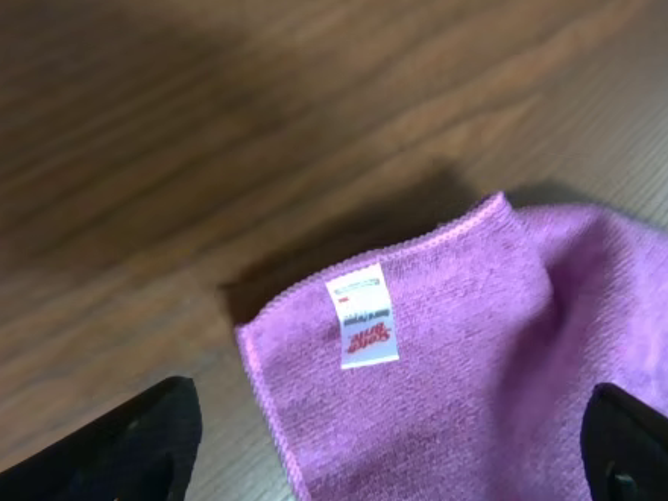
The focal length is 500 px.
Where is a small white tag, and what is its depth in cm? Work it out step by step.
Position in the image: (359, 290)
Endpoints: (355, 273), (372, 364)
Span in pixels = sqrt((372 - 355)^2 + (364 - 273)^2) = 93 px
Real span: about 3.4 cm
Depth = focal length * real span / span in pixels = 500 * 3.4 / 93 = 18.3 cm
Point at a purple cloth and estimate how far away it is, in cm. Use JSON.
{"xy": [557, 299], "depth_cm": 20.3}
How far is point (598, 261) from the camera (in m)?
0.198
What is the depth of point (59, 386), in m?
0.156
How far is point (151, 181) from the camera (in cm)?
17.2
